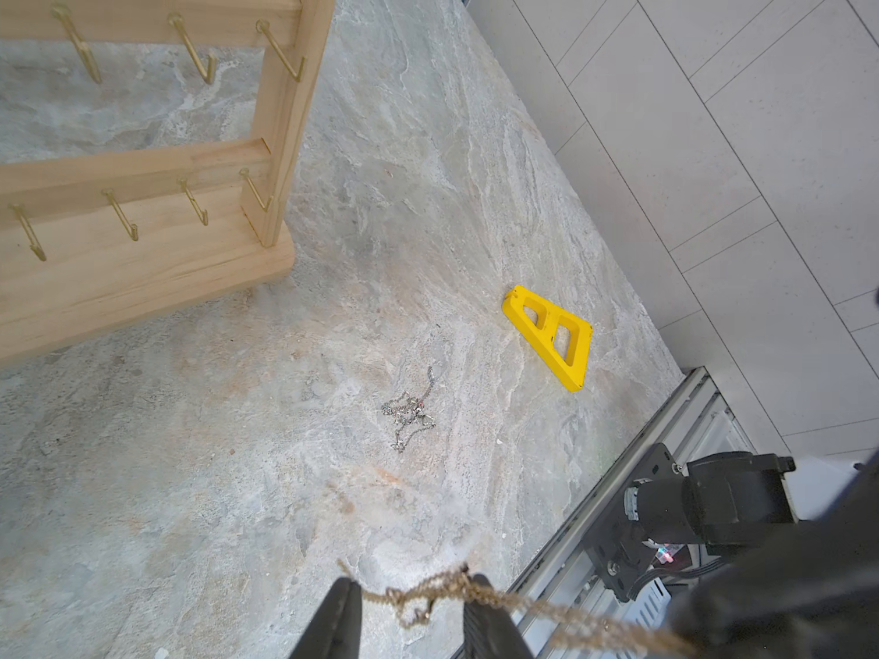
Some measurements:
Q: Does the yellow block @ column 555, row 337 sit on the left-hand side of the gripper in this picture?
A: no
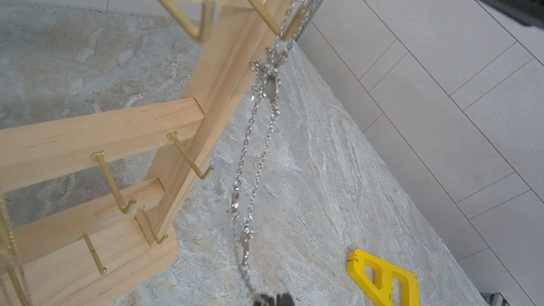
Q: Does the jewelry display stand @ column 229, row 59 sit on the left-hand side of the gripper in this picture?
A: yes
